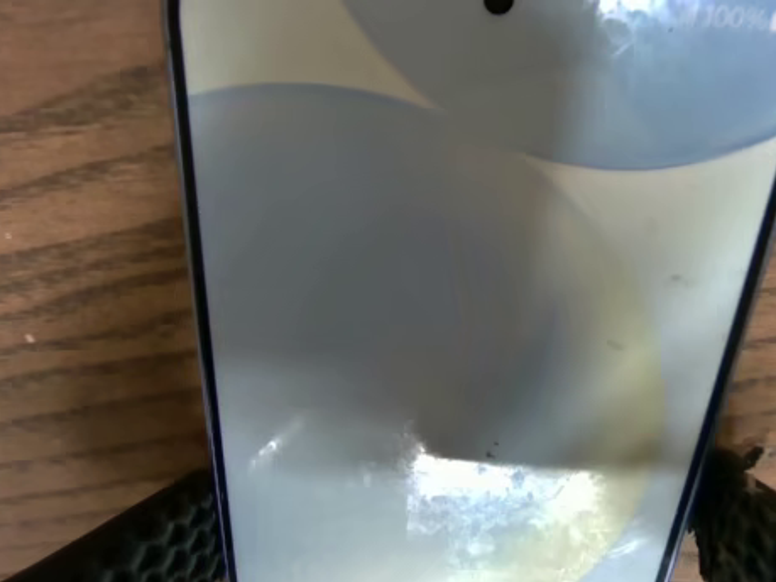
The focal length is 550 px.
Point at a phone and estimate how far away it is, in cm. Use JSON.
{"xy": [487, 171], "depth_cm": 6.9}
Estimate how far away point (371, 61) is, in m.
0.064
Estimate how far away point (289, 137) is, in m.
0.068
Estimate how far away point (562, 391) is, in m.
0.081
